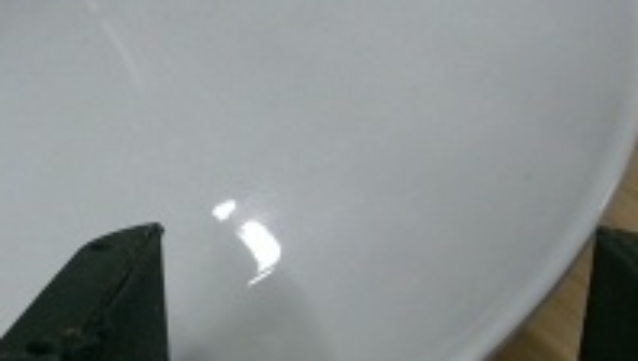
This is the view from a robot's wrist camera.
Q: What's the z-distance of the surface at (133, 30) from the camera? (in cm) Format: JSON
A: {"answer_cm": 18}
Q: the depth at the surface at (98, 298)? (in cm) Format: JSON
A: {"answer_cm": 7}
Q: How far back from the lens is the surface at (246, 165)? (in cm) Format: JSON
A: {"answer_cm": 14}
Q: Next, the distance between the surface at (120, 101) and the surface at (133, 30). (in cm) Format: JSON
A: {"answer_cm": 2}
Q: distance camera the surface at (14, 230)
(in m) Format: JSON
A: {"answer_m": 0.14}
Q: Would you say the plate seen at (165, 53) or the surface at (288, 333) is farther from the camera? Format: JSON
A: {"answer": "plate seen at (165, 53)"}
